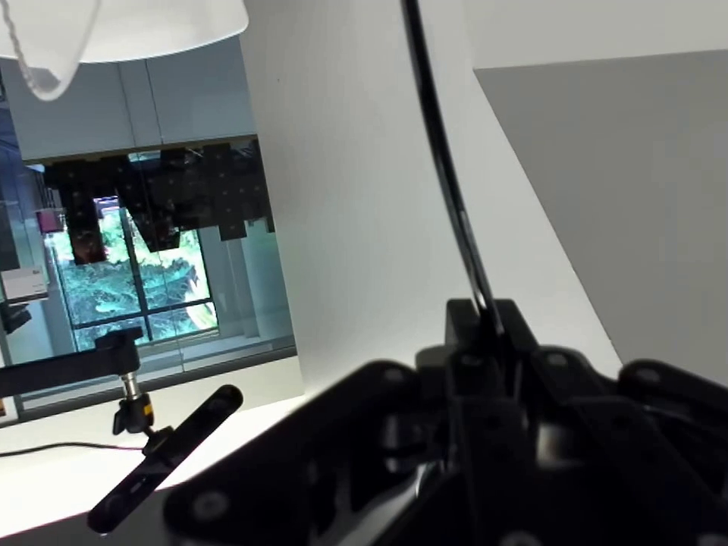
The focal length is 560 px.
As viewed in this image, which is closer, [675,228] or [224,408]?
[675,228]

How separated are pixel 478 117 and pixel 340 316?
81.9cm

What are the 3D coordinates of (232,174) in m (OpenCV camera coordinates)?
(-0.876, -0.660, 3.736)

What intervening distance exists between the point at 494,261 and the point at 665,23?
1.165ft

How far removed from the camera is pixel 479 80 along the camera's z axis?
1.803 feet

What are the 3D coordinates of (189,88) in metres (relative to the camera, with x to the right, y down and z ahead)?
(-0.985, -1.047, 3.183)

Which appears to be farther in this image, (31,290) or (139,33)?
(31,290)

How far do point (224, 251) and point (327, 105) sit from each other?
3.036m

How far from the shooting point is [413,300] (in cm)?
84.1

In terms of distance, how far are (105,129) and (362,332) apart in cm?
255.1

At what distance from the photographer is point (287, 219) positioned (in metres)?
1.746

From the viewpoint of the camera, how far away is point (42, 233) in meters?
3.555

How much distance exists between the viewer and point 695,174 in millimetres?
553

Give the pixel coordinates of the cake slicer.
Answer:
[48, 81]

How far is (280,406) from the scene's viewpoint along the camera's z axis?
12.187ft

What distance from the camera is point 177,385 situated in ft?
11.844

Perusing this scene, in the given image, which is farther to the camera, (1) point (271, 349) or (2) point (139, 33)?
(1) point (271, 349)

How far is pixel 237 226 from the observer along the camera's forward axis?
3.891 meters
